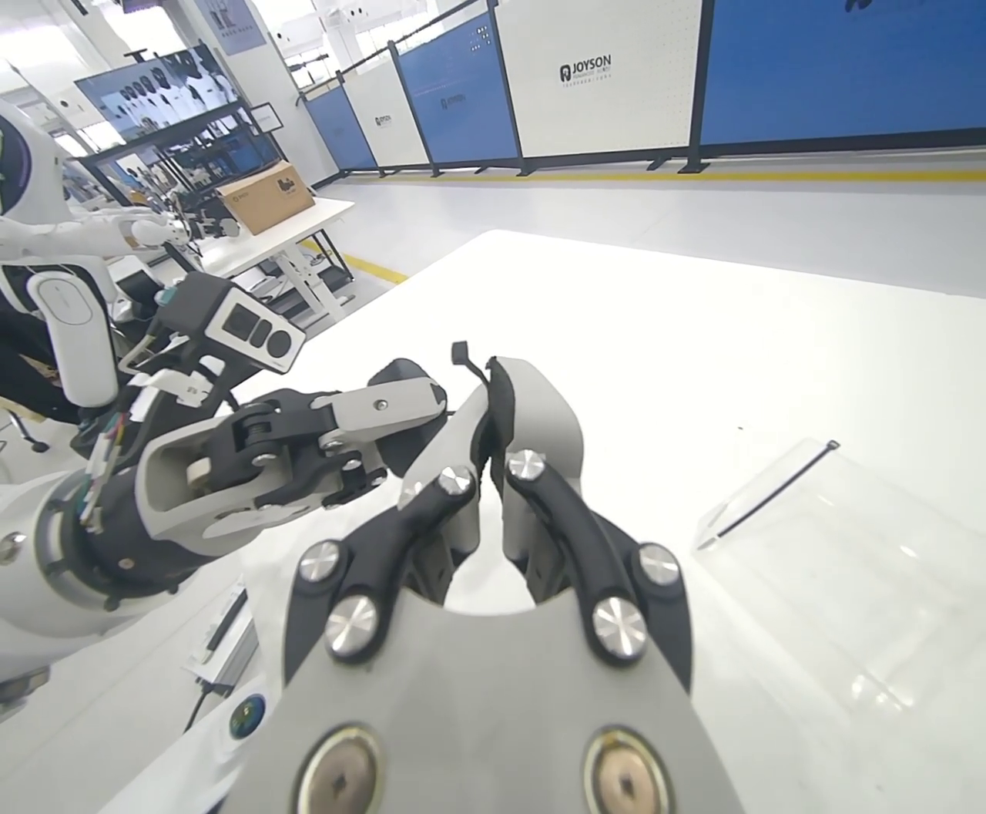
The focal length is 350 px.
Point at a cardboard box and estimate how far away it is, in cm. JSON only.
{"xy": [265, 199], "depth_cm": 138.1}
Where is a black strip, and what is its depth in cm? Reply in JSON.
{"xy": [782, 490], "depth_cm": 22.8}
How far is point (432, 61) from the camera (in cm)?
263.9
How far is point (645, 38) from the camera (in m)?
1.743
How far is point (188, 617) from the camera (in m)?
0.968
